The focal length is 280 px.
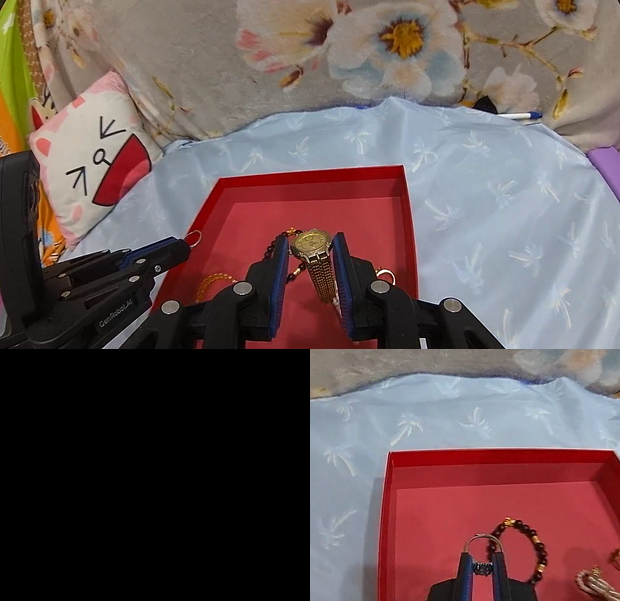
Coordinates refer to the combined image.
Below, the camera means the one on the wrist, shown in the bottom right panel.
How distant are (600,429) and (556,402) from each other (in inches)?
2.99

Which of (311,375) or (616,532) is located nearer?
(616,532)

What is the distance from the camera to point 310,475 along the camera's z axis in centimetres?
26.7

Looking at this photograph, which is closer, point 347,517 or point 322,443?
point 347,517

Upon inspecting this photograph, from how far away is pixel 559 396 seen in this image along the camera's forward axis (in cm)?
38.1

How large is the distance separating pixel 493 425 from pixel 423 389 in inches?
4.92

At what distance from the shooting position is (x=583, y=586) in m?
0.208

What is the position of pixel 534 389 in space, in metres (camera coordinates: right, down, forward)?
(0.104, -0.132, 0.396)

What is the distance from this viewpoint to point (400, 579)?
8.15 inches

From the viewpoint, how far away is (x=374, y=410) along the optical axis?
1.117ft

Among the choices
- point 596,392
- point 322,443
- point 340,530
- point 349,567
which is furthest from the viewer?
point 596,392

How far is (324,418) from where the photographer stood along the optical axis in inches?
12.89

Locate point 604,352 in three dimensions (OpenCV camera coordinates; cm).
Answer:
(21.6, -19.7, 36.1)

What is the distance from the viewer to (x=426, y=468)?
26.1 cm

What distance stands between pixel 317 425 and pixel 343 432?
4.5cm

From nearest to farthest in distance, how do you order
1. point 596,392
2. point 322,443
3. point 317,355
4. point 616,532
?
point 616,532, point 322,443, point 317,355, point 596,392

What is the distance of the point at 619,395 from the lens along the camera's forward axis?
43.8cm

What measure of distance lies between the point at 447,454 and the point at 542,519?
0.112 metres

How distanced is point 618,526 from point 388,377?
0.374 m

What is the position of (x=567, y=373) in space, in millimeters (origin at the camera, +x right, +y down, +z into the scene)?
(161, -165, 398)

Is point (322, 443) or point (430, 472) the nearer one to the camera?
point (430, 472)

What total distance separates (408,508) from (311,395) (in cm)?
28.7

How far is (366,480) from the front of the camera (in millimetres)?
274
